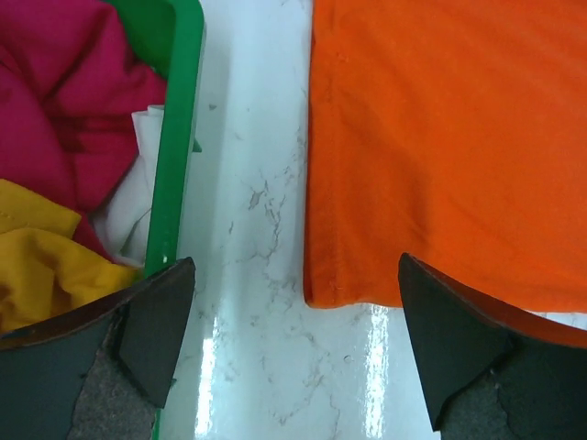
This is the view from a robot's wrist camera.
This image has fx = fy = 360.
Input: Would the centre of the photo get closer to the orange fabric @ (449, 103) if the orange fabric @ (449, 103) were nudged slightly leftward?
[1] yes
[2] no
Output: 1
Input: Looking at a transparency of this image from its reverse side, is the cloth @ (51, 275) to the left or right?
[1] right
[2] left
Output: 1
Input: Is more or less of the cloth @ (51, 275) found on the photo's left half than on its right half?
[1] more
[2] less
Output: 1
